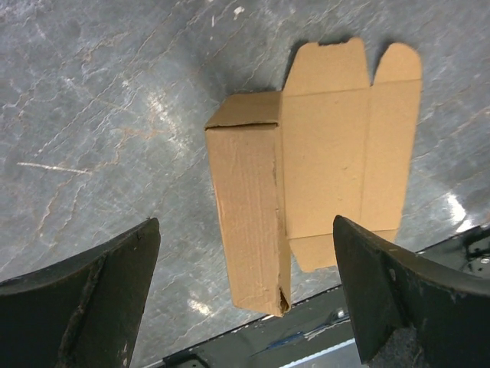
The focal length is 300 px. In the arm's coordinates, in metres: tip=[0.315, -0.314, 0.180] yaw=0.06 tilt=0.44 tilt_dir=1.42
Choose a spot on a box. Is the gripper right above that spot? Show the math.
Box: at (306, 169)
Going straight down, the gripper lands at: (236, 170)
Offset right in the picture ≈ 0.080 m
Offset up in the picture ≈ -0.043 m
Picture right, in the arm's axes = (cos(yaw), sin(yaw)) = (cos(0.06), sin(0.06)) = (0.998, 0.060)
Picture up, in the arm's axes = (-sin(yaw), cos(yaw)) = (-0.060, 0.998)
Move = offset right × picture right + offset up × picture up = 0.080 × (0.998, 0.060) + (-0.043) × (-0.060, 0.998) = (0.082, -0.038) m
Goal = tip + move = (0.315, -0.314) + (0.082, -0.038) = (0.397, -0.352) m
Distance to move = √(0.082² + (-0.038)²) = 0.090 m
Lined up (within 0.02 m)? 0.090 ≥ 0.02, so no
